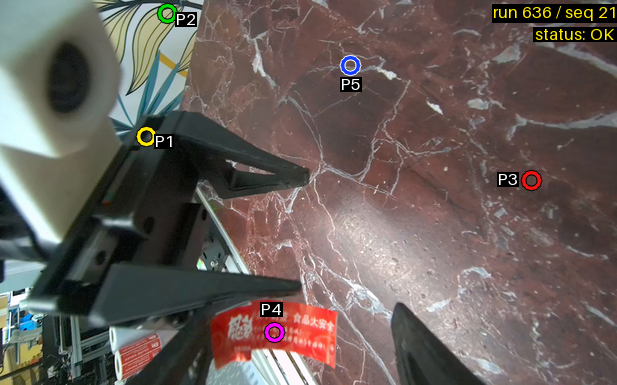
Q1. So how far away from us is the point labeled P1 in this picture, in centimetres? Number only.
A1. 12.3

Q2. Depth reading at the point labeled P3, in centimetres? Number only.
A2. 15.1

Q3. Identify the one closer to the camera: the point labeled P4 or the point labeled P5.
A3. point labeled P4

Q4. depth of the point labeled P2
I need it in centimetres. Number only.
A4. 45.5

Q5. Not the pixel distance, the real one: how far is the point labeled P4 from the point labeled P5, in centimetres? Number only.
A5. 23.0

